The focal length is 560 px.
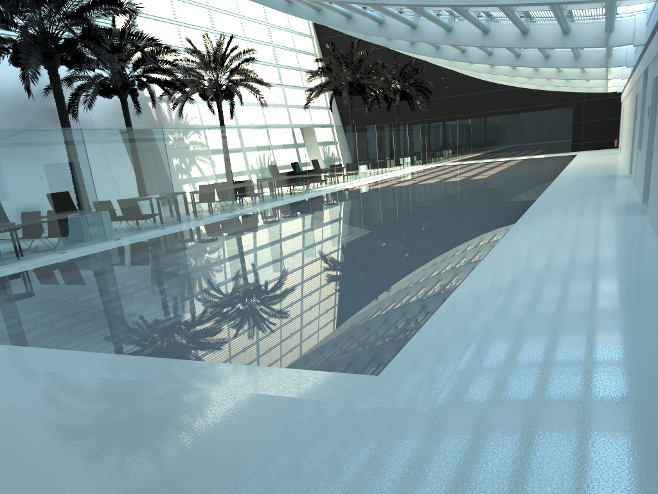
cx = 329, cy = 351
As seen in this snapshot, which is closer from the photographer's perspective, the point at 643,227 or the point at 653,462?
the point at 653,462

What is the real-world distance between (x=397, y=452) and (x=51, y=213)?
12.1 meters

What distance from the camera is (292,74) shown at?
36.2 metres

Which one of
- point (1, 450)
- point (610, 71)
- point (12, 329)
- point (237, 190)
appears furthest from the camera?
point (610, 71)

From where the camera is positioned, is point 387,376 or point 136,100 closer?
point 387,376

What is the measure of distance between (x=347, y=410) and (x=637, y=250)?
5.54 m

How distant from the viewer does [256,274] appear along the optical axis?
8353 mm

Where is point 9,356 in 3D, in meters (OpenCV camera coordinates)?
(-3.18, 0.05, 5.58)

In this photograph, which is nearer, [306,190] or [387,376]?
[387,376]

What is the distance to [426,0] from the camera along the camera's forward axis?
30.2 ft

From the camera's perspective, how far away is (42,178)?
12.3m

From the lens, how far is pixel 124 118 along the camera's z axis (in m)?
20.0

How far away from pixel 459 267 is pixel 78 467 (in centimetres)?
562

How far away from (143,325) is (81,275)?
4.30m

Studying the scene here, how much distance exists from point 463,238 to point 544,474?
7.38m

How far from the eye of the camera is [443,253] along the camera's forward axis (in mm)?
8510

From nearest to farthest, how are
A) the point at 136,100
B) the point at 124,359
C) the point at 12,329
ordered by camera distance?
the point at 124,359 → the point at 12,329 → the point at 136,100

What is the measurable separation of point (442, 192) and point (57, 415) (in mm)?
16550

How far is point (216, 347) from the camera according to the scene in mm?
5265

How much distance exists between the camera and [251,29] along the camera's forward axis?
32.6 meters

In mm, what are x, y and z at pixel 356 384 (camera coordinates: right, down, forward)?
(204, 245, 4090)

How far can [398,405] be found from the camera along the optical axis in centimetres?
367

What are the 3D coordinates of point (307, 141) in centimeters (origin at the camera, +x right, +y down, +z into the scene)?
(-89, -867, 2313)
